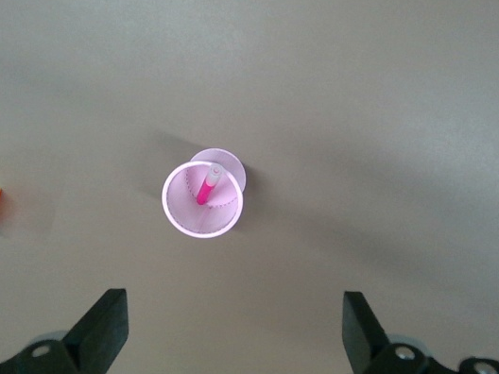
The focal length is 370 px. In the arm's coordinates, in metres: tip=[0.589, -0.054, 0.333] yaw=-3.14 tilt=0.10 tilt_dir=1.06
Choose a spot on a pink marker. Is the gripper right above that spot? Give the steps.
Pink marker: at (215, 173)
Spot straight below the gripper: (263, 177)
Offset right in the picture ≈ -0.047 m
Offset up in the picture ≈ 0.025 m
Picture right, in the arm's axes = (cos(yaw), sin(yaw)) = (cos(-3.14), sin(-3.14)) = (-1.000, -0.002)
Picture up, in the arm's axes = (-sin(yaw), cos(yaw)) = (0.002, -1.000)
Move = offset right * picture right + offset up * picture up = -0.047 * (-1.000, -0.002) + 0.025 * (0.002, -1.000) = (0.047, -0.025) m
Target = tip + move = (0.589, -0.054) + (0.047, -0.025) = (0.636, -0.079) m
Length of the move = sqrt(0.047^2 + (-0.025)^2) = 0.053 m
Lined up (within 0.02 m)? 0.053 >= 0.02, so no
